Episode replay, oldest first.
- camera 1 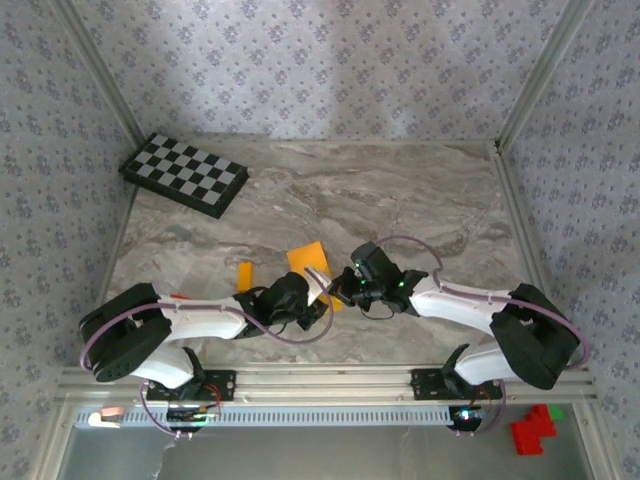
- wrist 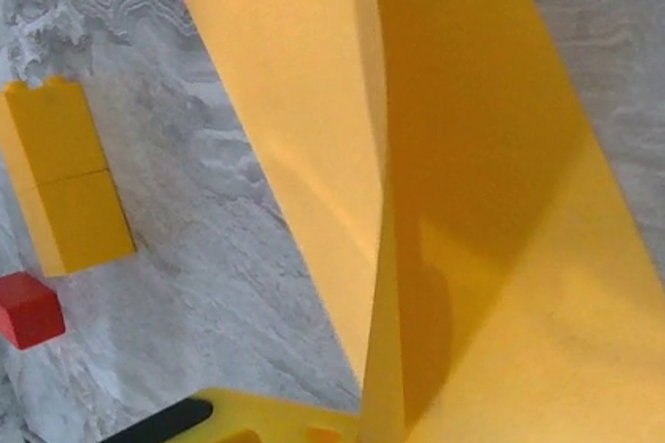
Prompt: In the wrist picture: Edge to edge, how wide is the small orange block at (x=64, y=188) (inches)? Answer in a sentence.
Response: The estimated width of the small orange block at (x=64, y=188) is 1.6 in.

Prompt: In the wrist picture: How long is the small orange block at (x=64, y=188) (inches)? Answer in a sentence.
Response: The true length of the small orange block at (x=64, y=188), not its pixel size, is 3.1 in.

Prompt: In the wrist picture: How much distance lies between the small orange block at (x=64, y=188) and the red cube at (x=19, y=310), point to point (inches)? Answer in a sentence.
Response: The estimated distance from the red cube at (x=19, y=310) to the small orange block at (x=64, y=188) is 6.2 in.

